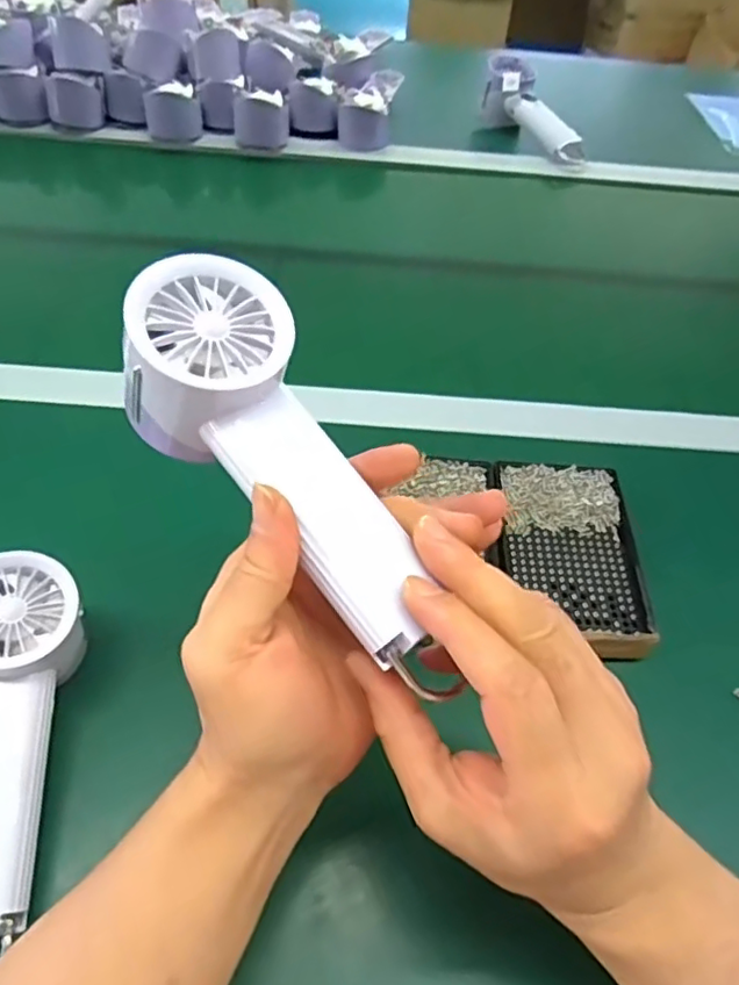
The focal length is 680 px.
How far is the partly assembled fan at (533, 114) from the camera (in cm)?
87.6
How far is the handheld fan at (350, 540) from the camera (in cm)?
27.0
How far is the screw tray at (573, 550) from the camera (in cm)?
45.2
